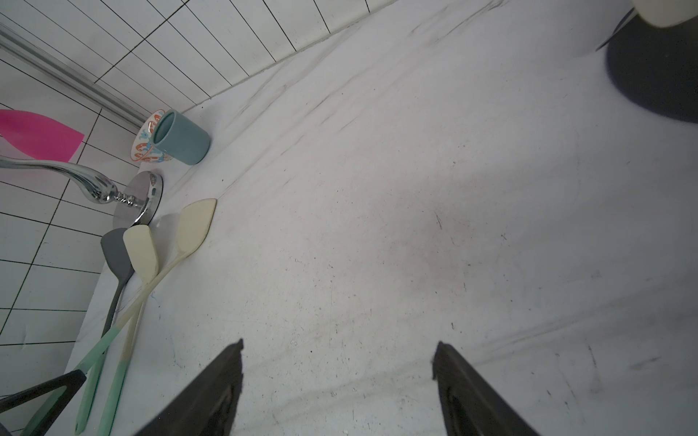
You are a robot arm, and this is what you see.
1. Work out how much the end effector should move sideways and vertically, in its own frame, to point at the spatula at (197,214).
Left: 25.4 cm, down: 9.9 cm
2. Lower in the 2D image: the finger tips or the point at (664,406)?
The point at (664,406)
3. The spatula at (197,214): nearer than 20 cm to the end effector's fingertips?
No
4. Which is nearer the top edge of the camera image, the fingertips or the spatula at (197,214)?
The spatula at (197,214)
